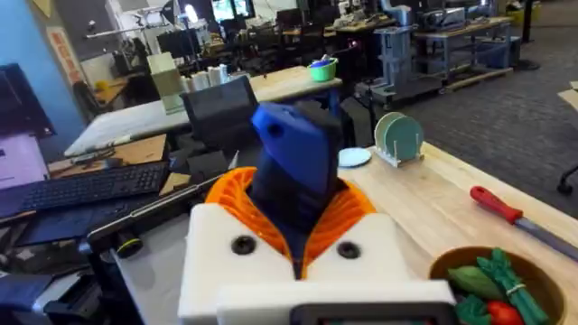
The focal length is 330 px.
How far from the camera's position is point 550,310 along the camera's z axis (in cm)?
37.2

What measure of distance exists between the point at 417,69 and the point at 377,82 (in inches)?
25.12

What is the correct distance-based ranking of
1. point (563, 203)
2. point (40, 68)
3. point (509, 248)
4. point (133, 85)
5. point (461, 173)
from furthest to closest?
point (133, 85), point (40, 68), point (563, 203), point (461, 173), point (509, 248)

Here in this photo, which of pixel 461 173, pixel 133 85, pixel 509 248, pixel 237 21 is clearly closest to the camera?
pixel 509 248

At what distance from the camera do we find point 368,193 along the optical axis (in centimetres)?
79.4

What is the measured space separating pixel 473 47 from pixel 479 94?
3.046ft

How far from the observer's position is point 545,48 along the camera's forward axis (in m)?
5.192

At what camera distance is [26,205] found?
1.011m

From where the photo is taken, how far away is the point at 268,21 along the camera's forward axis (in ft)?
18.827

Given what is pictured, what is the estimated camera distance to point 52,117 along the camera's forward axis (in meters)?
2.656

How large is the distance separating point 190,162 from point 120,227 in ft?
3.539

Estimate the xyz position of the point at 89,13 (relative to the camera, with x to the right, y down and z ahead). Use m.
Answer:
(-3.425, -2.426, 5.558)

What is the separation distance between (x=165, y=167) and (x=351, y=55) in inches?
155.10

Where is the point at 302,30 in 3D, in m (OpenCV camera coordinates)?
(0.147, -2.047, 5.301)

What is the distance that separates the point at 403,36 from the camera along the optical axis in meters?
3.982

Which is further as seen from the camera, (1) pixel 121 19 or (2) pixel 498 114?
(1) pixel 121 19

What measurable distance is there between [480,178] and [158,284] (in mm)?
735

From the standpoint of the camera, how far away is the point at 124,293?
12.27 inches

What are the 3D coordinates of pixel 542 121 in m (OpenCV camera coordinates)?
(2.278, -0.331, 3.012)

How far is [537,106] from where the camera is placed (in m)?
3.309

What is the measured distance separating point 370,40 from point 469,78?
137.6 cm

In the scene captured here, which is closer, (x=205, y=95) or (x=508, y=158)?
(x=205, y=95)

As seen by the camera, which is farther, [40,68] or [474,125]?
[474,125]
